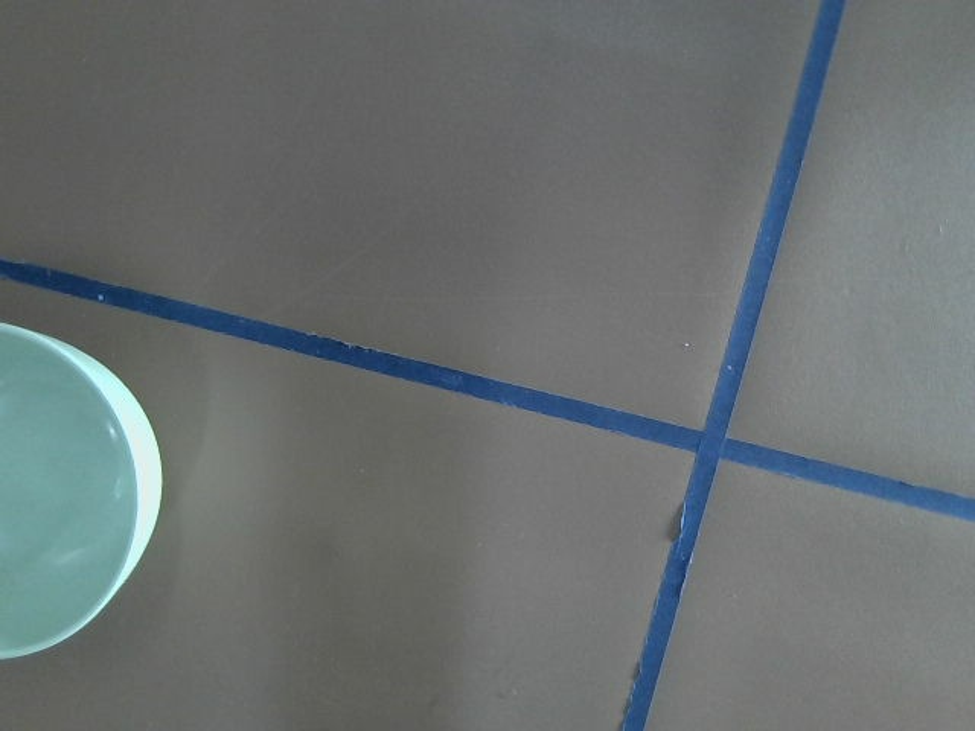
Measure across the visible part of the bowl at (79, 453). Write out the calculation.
Real span ≈ 11.1 cm
Opposite edges: (80, 351), (80, 628)
Span in the image = 628 - 351 = 277 px
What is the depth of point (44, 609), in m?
0.301
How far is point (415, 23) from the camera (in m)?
0.312
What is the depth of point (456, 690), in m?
0.329
